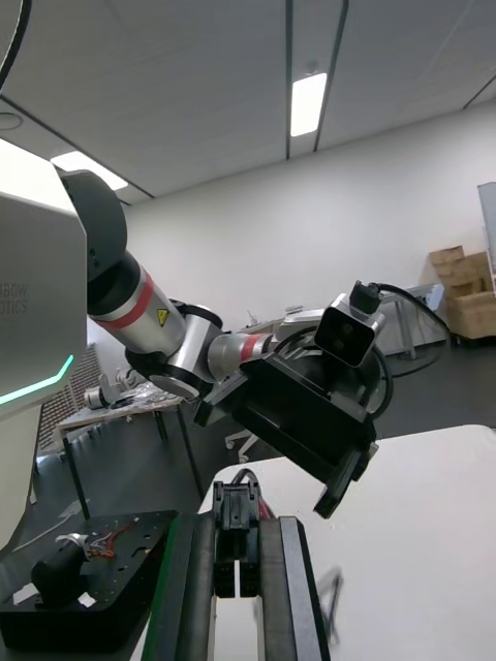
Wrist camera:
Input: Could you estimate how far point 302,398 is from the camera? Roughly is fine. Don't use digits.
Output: Thirty-one centimetres
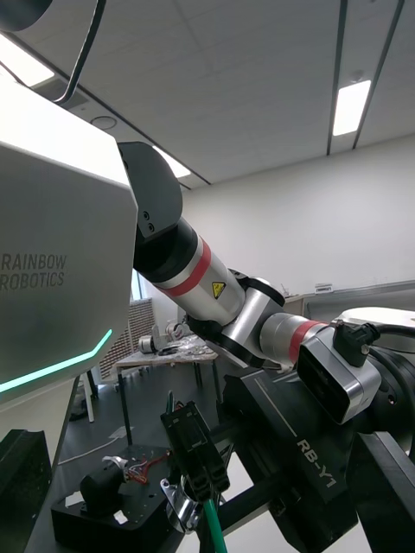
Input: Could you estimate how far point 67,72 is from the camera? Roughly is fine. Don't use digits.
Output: Two hundred fifty-two centimetres
